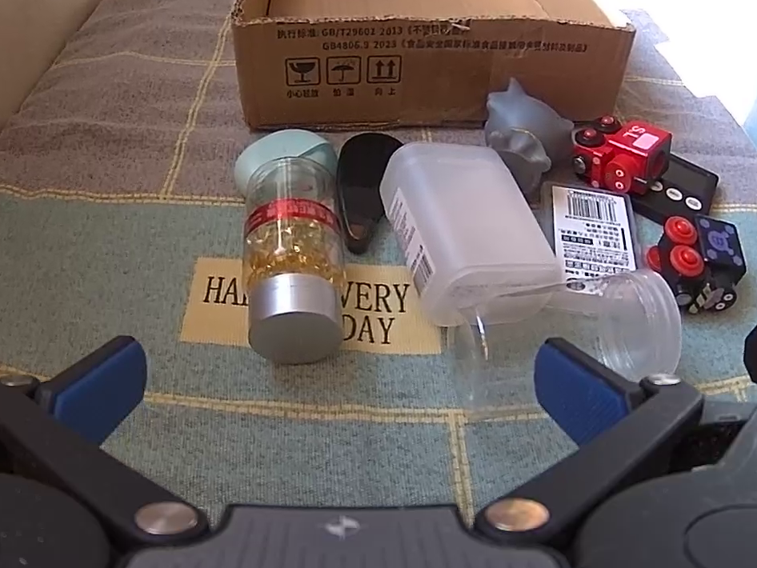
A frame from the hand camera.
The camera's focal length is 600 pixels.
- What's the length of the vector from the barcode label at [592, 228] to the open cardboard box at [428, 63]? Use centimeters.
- Somewhere around 13.7 centimeters.
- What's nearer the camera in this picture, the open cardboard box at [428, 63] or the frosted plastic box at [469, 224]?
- The closer one is the frosted plastic box.
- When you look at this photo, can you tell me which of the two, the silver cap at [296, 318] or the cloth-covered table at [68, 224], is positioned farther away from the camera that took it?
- Looks like the cloth-covered table.
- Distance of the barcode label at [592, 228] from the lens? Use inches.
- Around 12.1 inches.
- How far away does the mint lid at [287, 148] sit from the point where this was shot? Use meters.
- 0.336 meters, roughly.
